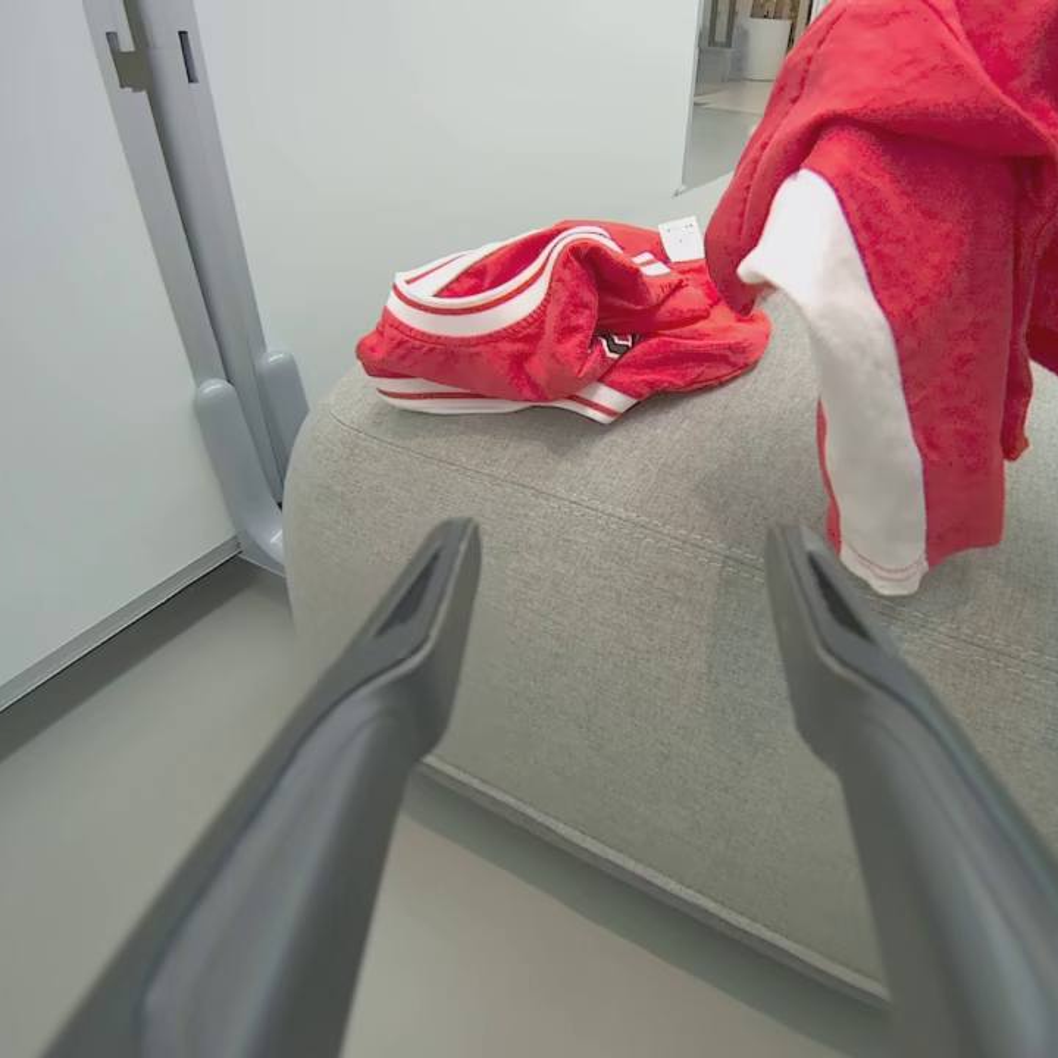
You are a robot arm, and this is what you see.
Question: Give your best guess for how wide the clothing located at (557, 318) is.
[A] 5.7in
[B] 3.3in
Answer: B

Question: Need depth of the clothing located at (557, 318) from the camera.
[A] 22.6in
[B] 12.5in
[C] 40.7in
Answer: B

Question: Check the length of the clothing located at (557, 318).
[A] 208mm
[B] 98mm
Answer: A

